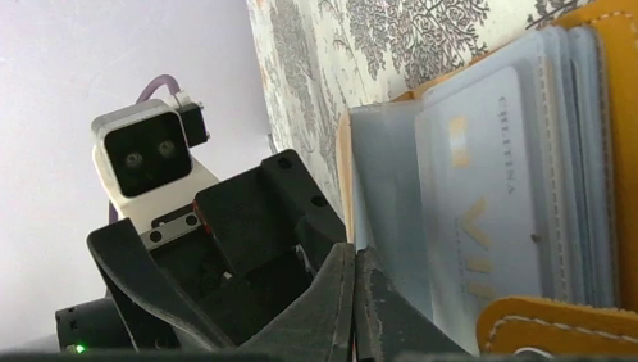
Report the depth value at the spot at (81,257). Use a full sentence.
Seen from the camera, the spot at (81,257) lies at a depth of 80.4 cm.
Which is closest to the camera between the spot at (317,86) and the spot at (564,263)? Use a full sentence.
Comparing how far the spot at (317,86) and the spot at (564,263) are from the camera, the nearer is the spot at (564,263).
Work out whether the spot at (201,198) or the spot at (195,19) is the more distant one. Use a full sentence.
Of the spot at (201,198) and the spot at (195,19), the one farther from the camera is the spot at (195,19).
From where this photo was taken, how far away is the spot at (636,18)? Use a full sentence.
The distance from the camera to the spot at (636,18) is 7.5 cm.
